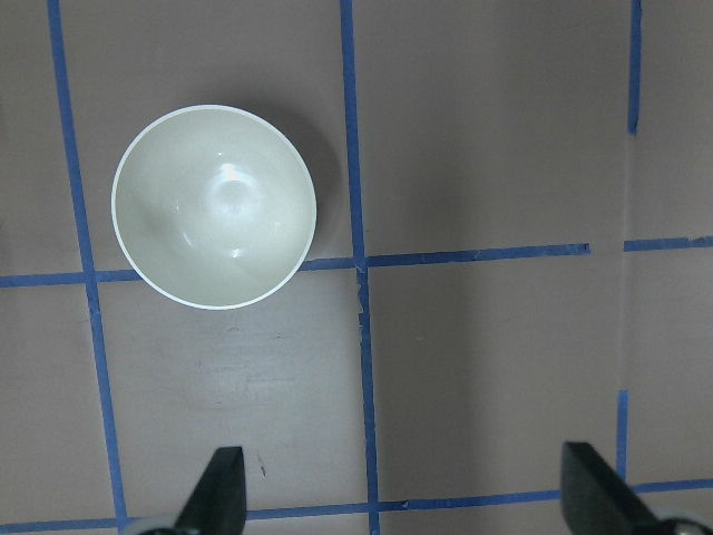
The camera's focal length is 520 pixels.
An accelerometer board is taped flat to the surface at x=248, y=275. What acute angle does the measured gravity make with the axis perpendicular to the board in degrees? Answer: 65°
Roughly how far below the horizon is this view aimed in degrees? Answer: 81°
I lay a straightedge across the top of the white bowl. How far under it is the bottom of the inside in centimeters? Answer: 6.8 cm
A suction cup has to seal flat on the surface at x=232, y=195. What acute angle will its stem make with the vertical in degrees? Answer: 7°
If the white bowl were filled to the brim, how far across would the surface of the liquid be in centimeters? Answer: 14.3 cm
